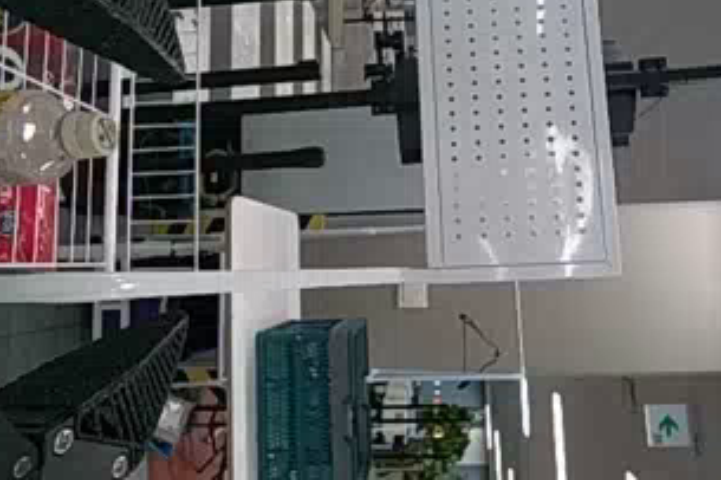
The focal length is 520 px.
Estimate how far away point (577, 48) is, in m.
0.547
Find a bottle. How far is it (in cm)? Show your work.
Pixel: (27, 133)
Endpoints: (35, 91), (35, 183)
Span in pixels = 183 - 91 = 92 px
Actual span ≈ 5.9 cm
Depth = focal length * actual span / span in pixels = 520 * 5.9 / 92 = 33.3 cm
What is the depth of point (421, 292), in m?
2.141
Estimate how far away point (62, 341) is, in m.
1.685
